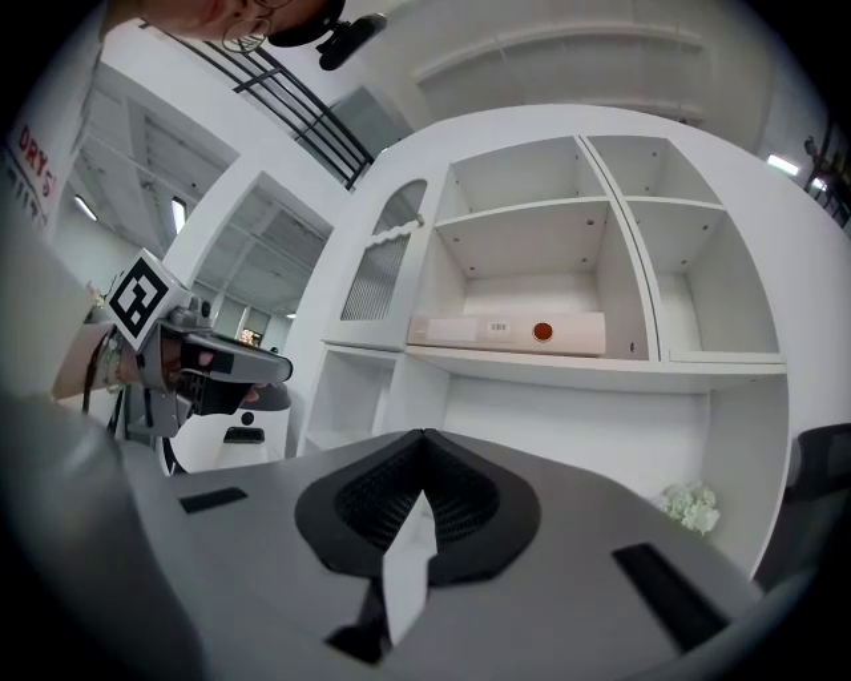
Operator: Determine the physical width of the pink box at (x=512, y=330). Answer in m. Round it.
Robot: 0.05 meters or so.
Operator: Depth to the pink box at (x=512, y=330), please. Answer in m. Round it.
Robot: Roughly 0.28 meters from the viewpoint.
